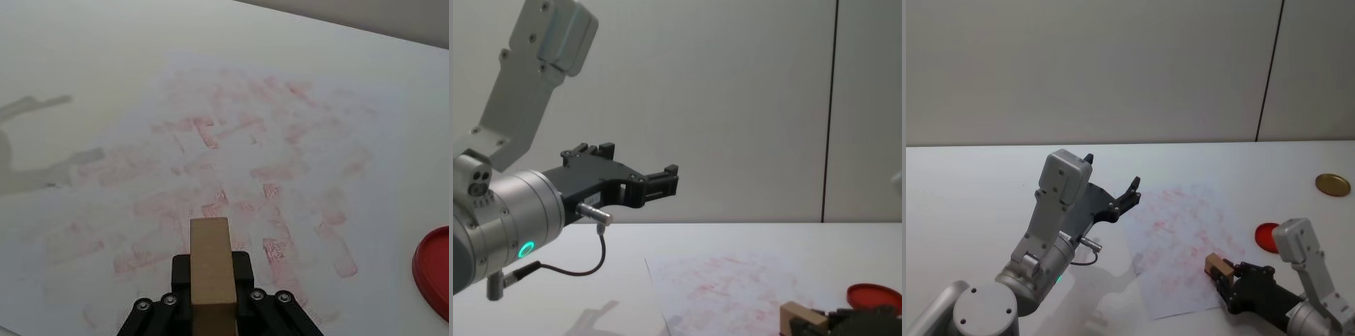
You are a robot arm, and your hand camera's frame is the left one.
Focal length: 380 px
Operator: Check if the stamp at (210, 264) is closer to camera than the surface at (215, 60). Yes or no?
Robot: yes
Operator: the surface at (6, 121) vs the surface at (287, 220), which is further away
Robot: the surface at (6, 121)
Operator: How much further away from here is the surface at (345, 17) than the surface at (361, 272) in inches? No need to be exact.
Robot: 10 in
